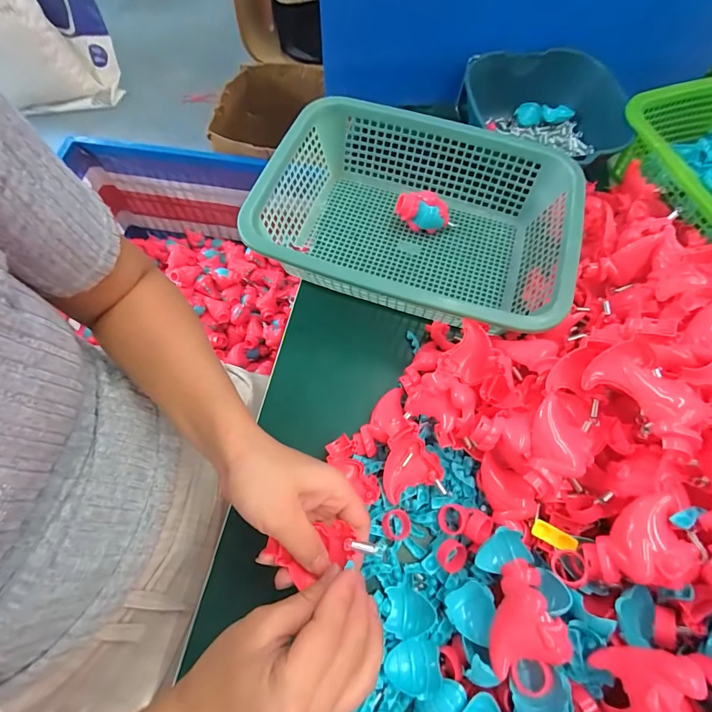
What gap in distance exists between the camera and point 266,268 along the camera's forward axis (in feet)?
3.406

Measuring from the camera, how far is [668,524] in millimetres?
274

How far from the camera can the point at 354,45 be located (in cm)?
70.8

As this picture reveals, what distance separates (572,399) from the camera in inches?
13.70

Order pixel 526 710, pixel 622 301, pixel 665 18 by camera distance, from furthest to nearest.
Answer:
pixel 665 18
pixel 622 301
pixel 526 710

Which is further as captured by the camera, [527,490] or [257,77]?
[257,77]

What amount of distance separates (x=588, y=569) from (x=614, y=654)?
5.1 cm

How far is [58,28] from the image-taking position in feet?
4.884

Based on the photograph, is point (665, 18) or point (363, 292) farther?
point (665, 18)

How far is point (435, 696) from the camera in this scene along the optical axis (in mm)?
299

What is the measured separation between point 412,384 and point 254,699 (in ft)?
0.887

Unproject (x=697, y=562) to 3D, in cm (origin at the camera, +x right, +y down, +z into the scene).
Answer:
(23.3, 14.0, 26.3)

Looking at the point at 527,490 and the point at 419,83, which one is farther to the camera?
the point at 419,83

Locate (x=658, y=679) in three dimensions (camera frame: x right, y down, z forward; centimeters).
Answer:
(17.9, 19.1, 22.8)

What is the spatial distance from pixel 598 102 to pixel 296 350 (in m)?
0.559

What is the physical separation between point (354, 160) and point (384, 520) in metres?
0.462

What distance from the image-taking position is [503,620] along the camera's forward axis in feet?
0.968

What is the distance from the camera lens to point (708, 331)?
1.107 feet

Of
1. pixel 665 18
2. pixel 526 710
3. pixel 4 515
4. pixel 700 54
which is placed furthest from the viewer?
pixel 700 54

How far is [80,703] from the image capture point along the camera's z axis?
33.7 centimetres

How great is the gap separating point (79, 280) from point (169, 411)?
0.378ft

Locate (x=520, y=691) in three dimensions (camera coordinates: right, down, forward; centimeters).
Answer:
(11.7, 23.9, 27.7)

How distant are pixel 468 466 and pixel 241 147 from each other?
36.31 inches
